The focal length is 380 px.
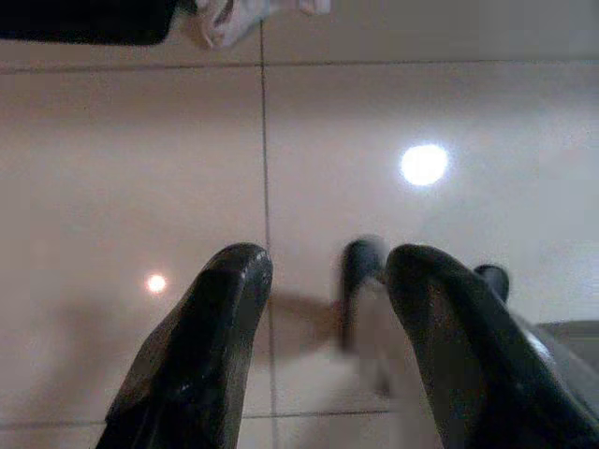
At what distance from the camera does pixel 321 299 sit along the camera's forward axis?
0.590 m

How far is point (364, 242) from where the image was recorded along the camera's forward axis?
582 millimetres

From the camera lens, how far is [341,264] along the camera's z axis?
0.587m

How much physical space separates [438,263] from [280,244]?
1.664 ft

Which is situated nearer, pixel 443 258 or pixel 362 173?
pixel 443 258

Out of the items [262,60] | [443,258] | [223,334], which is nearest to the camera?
[223,334]

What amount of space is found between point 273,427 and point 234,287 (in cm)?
61.5

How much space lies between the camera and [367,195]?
585mm

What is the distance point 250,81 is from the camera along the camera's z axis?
0.572m

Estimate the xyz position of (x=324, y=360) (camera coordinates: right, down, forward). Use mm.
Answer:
(34, 216, 599)

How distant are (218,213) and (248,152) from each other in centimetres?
10.5

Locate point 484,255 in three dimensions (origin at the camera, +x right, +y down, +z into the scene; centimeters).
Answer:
(28.2, 5.0, 59.1)

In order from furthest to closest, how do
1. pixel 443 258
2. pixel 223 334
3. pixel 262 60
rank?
pixel 262 60 → pixel 443 258 → pixel 223 334

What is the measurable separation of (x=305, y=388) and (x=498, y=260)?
363mm

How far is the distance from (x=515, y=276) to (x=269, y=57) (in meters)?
0.505

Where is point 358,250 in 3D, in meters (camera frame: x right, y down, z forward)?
(0.084, 0.040, 0.575)

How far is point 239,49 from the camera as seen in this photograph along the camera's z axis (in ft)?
1.856

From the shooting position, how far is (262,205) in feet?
1.922

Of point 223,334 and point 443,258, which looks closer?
point 223,334

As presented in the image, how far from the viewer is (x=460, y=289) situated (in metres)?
0.071

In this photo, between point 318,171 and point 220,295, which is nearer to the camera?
point 220,295

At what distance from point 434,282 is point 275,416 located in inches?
23.74

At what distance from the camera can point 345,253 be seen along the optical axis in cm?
58.5
